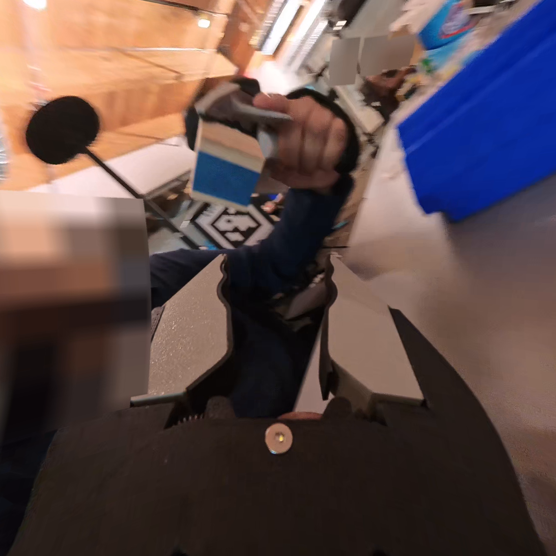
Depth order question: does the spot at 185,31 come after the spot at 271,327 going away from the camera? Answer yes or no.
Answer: yes
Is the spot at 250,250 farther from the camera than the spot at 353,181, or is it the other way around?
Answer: the spot at 250,250
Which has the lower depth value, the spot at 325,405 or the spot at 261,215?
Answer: the spot at 325,405
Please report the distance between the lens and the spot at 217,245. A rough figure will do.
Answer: around 37 inches
